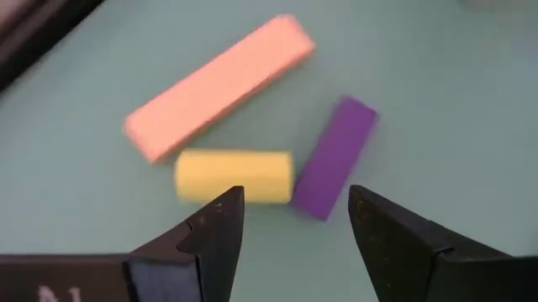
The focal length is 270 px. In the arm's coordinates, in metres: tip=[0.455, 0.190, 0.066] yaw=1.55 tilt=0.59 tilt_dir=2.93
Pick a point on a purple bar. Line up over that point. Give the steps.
Purple bar: at (335, 156)
Going straight down, the gripper lands at: (276, 206)
Error right in the picture ≈ 0.033 m
Error up in the picture ≈ 0.029 m
Picture right, in the arm's axes = (cos(yaw), sin(yaw)) = (cos(1.55), sin(1.55)) = (0.021, 1.000)
Picture up, in the arm's axes = (-sin(yaw), cos(yaw)) = (-1.000, 0.021)
Move = error right × picture right + error up × picture up = 0.033 × (0.021, 1.000) + 0.029 × (-1.000, 0.021) = (-0.028, 0.034) m
New position = tip + move = (0.455, 0.190) + (-0.028, 0.034) = (0.427, 0.224) m
Length of the move = √((-0.028)² + 0.034²) = 0.044 m
Already lined up (within 0.02 m)? 0.044 ≥ 0.02, so no
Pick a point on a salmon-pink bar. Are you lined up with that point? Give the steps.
Salmon-pink bar: at (220, 85)
Going straight down, the gripper lands at: (276, 206)
Error right in the picture ≈ -0.034 m
Error up in the picture ≈ 0.069 m
Picture right, in the arm's axes = (cos(yaw), sin(yaw)) = (cos(1.55), sin(1.55)) = (0.021, 1.000)
Picture up, in the arm's axes = (-sin(yaw), cos(yaw)) = (-1.000, 0.021)
Move = error right × picture right + error up × picture up = -0.034 × (0.021, 1.000) + 0.069 × (-1.000, 0.021) = (-0.070, -0.033) m
New position = tip + move = (0.455, 0.190) + (-0.070, -0.033) = (0.385, 0.157) m
Length of the move = √((-0.070)² + (-0.033)²) = 0.077 m
Lined up (within 0.02 m)? 0.077 ≥ 0.02, so no
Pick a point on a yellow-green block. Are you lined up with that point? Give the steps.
Yellow-green block: at (234, 175)
Going straight down, the gripper lands at: (276, 206)
Error right in the picture ≈ -0.025 m
Error up in the picture ≈ 0.014 m
Picture right, in the arm's axes = (cos(yaw), sin(yaw)) = (cos(1.55), sin(1.55)) = (0.021, 1.000)
Picture up, in the arm's axes = (-sin(yaw), cos(yaw)) = (-1.000, 0.021)
Move = error right × picture right + error up × picture up = -0.025 × (0.021, 1.000) + 0.014 × (-1.000, 0.021) = (-0.015, -0.025) m
New position = tip + move = (0.455, 0.190) + (-0.015, -0.025) = (0.440, 0.165) m
Length of the move = √((-0.015)² + (-0.025)²) = 0.029 m
Lined up (within 0.02 m)? 0.029 ≥ 0.02, so no
